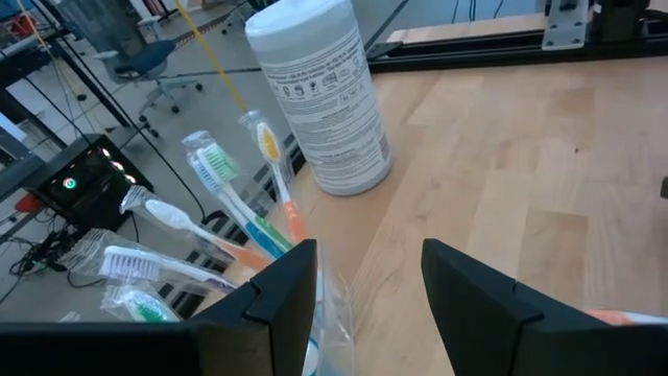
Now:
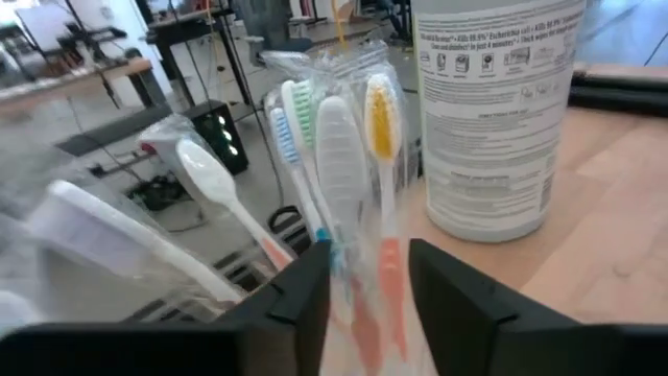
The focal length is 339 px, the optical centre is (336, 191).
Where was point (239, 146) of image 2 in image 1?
[136, 173]
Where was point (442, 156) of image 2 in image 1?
[311, 147]
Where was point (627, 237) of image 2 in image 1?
[438, 160]
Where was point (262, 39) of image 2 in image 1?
[116, 52]
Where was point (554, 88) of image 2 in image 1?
[360, 88]
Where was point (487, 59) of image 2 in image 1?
[312, 84]
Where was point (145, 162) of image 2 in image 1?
[31, 223]
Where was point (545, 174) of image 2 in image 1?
[378, 138]
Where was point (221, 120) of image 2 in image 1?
[106, 152]
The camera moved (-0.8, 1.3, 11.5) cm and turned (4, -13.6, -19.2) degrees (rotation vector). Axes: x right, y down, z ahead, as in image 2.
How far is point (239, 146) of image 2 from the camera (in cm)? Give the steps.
In image 1: (136, 173)
Lens distortion: small
Corrected for the turn = (136, 173) rotated by (-4, 13.6, 19.2) degrees = (243, 151)
Shift in y = 151 - 146 = 5 px, too small to triangulate
Depth ~ 234.8 cm
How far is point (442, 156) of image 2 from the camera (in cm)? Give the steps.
In image 1: (311, 147)
Lens distortion: small
Corrected for the turn = (311, 147) rotated by (-4, 13.6, 19.2) degrees = (403, 178)
Shift in x = 403 - 442 = -39 px
Pixels from centre = 403 - 336 = 67 px
Depth = (focal length * move right - pixels from centre * move ahead) / shift = (339 * (-0.8) - 67 * 11.5) / (-39) = (-271.2 - 770.5) / (-39) = -1041.7 / (-39) = 26.7 cm
